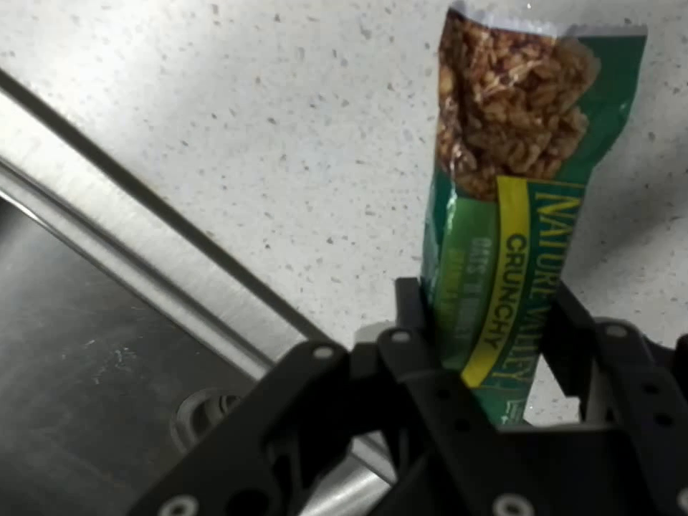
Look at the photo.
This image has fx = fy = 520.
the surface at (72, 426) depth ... 19 inches
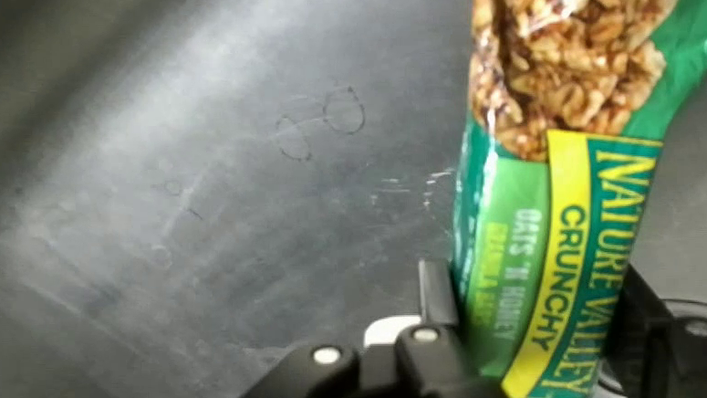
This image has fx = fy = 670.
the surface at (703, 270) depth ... 10 inches
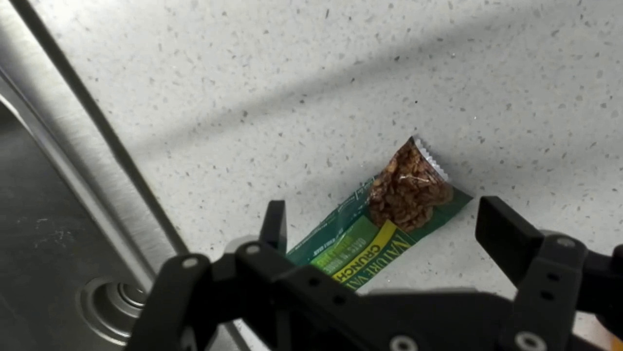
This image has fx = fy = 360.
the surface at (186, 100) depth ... 7 inches
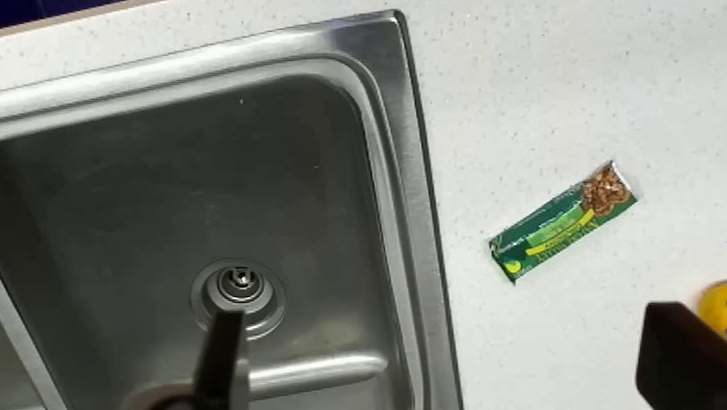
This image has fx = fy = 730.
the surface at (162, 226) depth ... 31 inches
